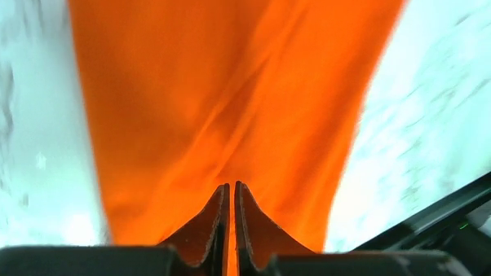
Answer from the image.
[INFO] the orange cloth located at column 227, row 64 depth along approach from the gripper tips (millimeters): 64
[INFO] left/right shift for the orange cloth located at column 227, row 64 (millimeters): left 2
